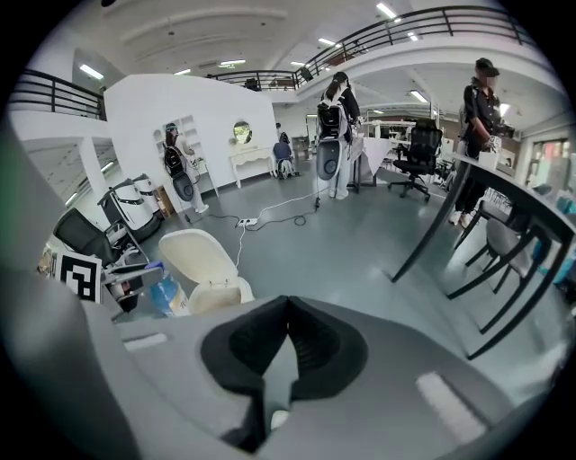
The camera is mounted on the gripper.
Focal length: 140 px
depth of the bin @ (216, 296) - 0.4 m.
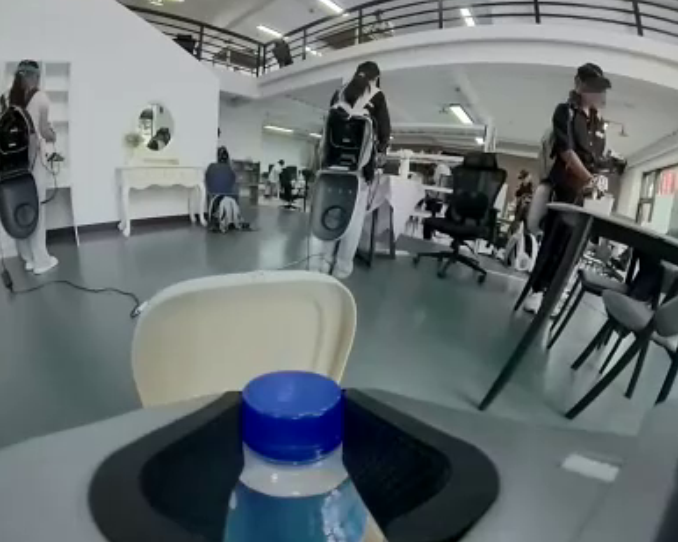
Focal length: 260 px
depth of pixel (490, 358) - 1.2 m.
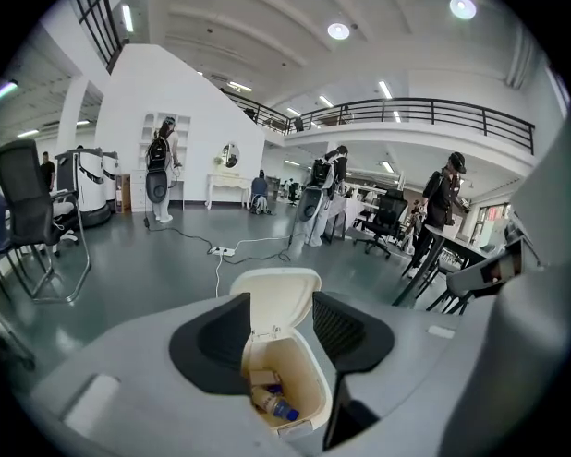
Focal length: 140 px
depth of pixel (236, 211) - 3.0 m.
